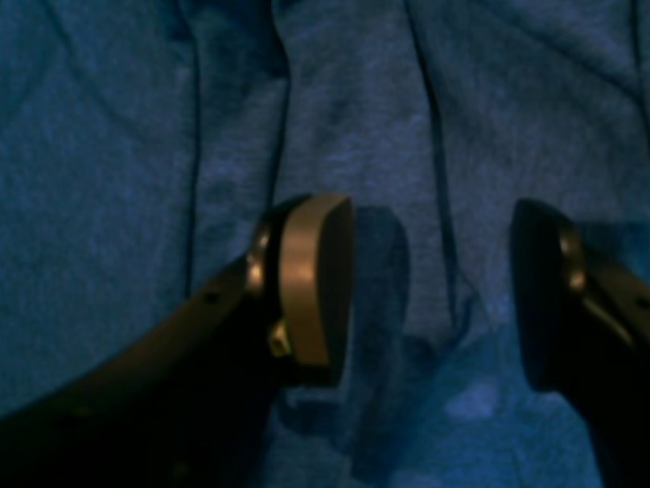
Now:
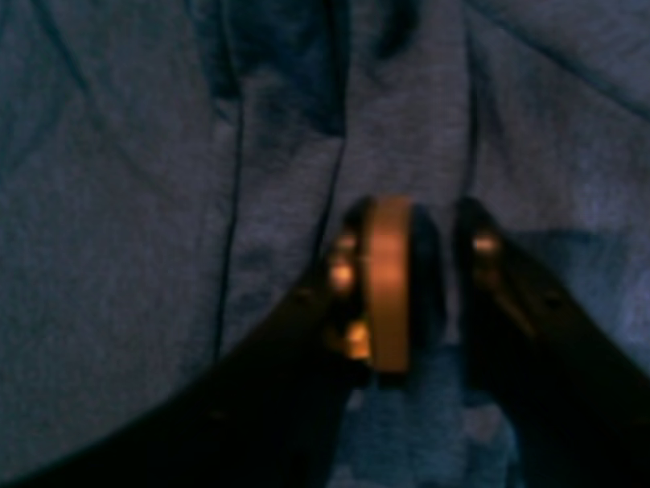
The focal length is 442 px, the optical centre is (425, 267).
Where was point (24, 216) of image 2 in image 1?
[21, 163]
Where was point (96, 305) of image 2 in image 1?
[85, 242]
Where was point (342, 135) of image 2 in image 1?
[286, 76]
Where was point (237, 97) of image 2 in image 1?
[191, 39]
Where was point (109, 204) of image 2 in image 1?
[92, 149]
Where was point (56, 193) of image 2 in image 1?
[48, 141]
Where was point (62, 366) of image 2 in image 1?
[57, 299]
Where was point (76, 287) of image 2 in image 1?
[67, 226]
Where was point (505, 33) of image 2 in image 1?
out of view
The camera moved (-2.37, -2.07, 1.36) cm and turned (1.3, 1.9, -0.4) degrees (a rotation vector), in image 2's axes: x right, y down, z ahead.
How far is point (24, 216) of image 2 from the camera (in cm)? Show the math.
Match in image 1: (21, 163)
Lens distortion: small
Without the rotation = (21, 163) rotated by (-1.3, -1.9, 0.4) degrees = (-4, 167)
Parallax in y = 167 - 216 = -49 px
Pixels from centre = 167 - 267 = -100 px
Depth = (focal length * move down - pixels from centre * move ahead) / parallax = (442 * (-2.07) - (-100) * 1.36) / (-49) = (-914.94 - (-136)) / (-49) = -778.94 / (-49) = 15.9 cm
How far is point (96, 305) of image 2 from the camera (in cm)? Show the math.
Match in image 1: (85, 242)
Lens distortion: small
Without the rotation = (85, 242) rotated by (-1.3, -1.9, 0.4) degrees = (62, 249)
Parallax in y = 249 - 305 = -56 px
Pixels from centre = 249 - 267 = -18 px
Depth = (focal length * move down - pixels from centre * move ahead) / parallax = (442 * (-2.07) - (-18) * 1.36) / (-56) = (-914.94 - (-24.48)) / (-56) = -890.46 / (-56) = 15.9 cm
